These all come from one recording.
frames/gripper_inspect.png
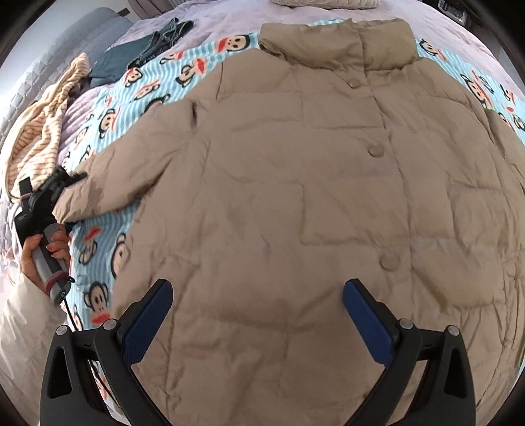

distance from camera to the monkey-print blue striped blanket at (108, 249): 23.0 cm
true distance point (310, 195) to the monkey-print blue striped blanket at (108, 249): 27.1 cm
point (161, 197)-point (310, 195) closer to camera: point (310, 195)
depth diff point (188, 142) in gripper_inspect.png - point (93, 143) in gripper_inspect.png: -12.4 cm
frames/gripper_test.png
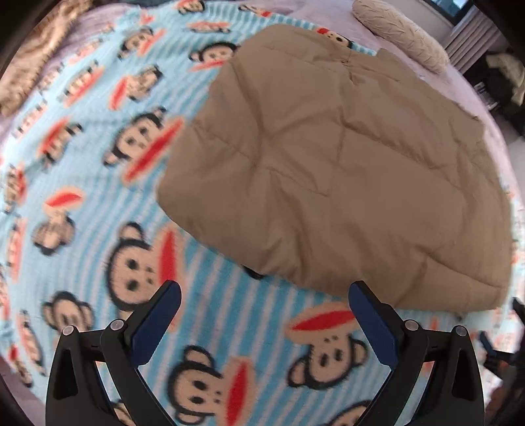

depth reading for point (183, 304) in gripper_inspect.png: 14.4 cm
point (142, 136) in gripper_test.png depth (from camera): 14.8 cm
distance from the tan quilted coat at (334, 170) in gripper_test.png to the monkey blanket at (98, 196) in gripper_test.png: 19.4 cm
